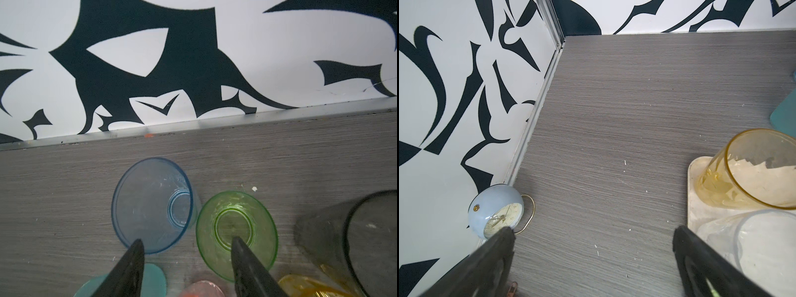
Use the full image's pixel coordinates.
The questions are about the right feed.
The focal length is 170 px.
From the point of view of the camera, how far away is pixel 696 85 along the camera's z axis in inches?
15.52

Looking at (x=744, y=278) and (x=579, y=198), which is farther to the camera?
(x=579, y=198)

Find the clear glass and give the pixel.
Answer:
(773,251)

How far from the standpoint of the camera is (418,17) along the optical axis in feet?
0.72

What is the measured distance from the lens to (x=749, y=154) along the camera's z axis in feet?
0.74

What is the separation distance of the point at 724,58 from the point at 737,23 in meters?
0.12

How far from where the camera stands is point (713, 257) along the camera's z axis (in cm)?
7.6

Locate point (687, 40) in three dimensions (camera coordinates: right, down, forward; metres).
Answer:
(0.238, -0.269, 0.444)

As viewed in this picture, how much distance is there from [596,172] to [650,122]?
0.16 meters

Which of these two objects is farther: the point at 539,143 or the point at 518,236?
the point at 539,143

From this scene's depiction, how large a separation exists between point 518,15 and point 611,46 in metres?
0.26

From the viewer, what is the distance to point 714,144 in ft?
1.11

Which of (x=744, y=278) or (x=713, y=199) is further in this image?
(x=713, y=199)

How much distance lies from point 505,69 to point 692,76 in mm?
447

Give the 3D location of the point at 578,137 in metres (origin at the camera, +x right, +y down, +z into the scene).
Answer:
(-0.047, -0.025, 0.395)

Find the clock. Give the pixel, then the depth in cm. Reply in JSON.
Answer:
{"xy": [495, 213], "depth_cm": 26.8}

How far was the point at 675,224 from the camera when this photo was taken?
301 mm

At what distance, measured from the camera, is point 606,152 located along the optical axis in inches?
14.52

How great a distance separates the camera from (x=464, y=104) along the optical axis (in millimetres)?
305
